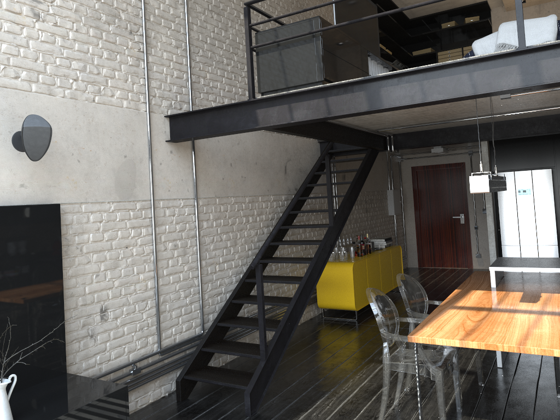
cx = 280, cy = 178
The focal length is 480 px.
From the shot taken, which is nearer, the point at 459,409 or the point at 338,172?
the point at 459,409

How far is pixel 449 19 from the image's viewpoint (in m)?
10.3

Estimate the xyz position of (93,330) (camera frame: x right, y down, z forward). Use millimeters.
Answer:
(-1414, 1152, 3665)

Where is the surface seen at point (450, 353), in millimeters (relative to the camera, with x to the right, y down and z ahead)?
(1235, 1265, 3508)

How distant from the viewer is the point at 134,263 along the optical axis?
4.06 m

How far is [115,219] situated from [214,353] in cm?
160

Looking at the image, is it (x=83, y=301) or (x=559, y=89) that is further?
(x=559, y=89)

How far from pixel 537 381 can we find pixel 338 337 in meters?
2.21

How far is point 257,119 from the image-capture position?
13.2ft

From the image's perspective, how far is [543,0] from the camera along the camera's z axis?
9.26 m

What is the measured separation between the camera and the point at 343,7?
4.93 metres

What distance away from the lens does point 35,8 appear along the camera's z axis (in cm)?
345

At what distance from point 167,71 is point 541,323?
145 inches

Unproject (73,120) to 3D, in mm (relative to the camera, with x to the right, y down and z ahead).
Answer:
(-1558, -440, 3642)

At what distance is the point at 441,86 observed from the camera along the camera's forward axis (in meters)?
3.27

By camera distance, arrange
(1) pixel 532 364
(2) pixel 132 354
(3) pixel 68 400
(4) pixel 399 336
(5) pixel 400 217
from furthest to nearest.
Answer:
(5) pixel 400 217 > (1) pixel 532 364 > (2) pixel 132 354 > (4) pixel 399 336 > (3) pixel 68 400

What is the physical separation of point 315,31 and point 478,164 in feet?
24.3

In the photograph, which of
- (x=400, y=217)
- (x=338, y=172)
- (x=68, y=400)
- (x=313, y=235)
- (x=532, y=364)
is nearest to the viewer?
(x=68, y=400)

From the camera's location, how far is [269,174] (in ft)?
19.7

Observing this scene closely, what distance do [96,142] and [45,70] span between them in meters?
0.64

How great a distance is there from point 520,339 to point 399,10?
7.50 feet

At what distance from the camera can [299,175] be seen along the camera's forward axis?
6.68 meters

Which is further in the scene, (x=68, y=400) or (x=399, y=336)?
(x=399, y=336)
